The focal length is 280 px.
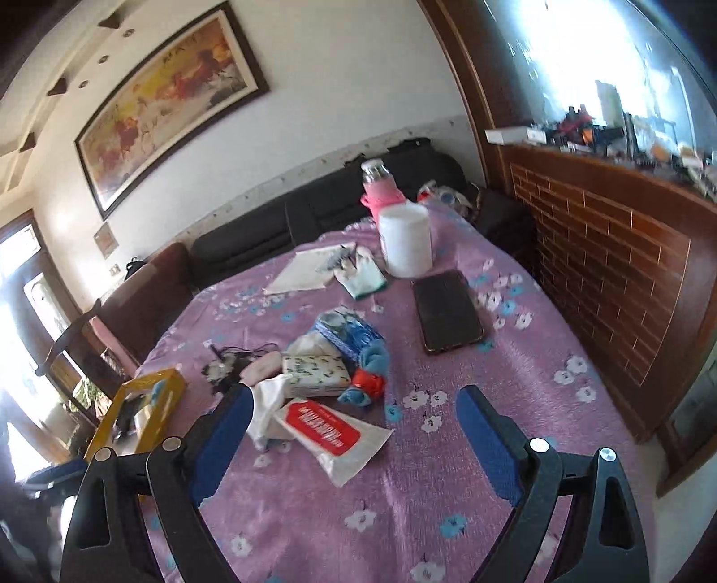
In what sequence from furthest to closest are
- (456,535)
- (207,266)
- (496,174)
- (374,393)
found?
1. (207,266)
2. (496,174)
3. (374,393)
4. (456,535)

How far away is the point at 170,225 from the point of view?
70.35 inches

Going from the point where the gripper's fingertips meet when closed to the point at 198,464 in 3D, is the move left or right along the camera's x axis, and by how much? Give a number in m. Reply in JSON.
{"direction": "left", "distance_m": 0.047}

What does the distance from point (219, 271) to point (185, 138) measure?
1052mm

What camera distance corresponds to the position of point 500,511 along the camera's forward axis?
148 mm

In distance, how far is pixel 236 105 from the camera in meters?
1.328

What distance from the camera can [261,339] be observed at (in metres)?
0.476

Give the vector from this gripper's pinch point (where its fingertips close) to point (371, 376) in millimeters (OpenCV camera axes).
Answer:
(17, 34, 150)

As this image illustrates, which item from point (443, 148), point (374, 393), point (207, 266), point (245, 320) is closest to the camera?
point (374, 393)

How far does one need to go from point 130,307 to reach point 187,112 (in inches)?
54.74

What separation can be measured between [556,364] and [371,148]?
173.2 centimetres

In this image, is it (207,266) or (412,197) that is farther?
(207,266)

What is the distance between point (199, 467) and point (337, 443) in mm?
185

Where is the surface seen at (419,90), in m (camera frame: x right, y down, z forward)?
(0.421, -1.408, 1.321)

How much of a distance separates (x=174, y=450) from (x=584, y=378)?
0.295 metres

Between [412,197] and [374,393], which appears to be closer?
[374,393]

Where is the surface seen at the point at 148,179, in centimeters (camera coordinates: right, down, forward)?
(-164.6, -103.8, 155.2)

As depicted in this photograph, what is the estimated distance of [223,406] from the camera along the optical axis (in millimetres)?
89

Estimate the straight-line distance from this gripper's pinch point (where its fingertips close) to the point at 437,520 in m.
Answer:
0.150

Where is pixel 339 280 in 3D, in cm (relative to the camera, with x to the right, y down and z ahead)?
(-2.8, -5.6, 53.4)

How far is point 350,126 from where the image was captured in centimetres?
147.7

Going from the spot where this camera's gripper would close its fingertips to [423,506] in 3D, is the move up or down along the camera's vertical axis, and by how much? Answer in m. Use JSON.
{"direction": "down", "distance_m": 0.125}

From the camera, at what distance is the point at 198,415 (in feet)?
1.204

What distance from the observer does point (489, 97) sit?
0.938m

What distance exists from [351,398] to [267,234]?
1556 mm

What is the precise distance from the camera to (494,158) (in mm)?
1244

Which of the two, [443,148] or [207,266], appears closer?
[443,148]
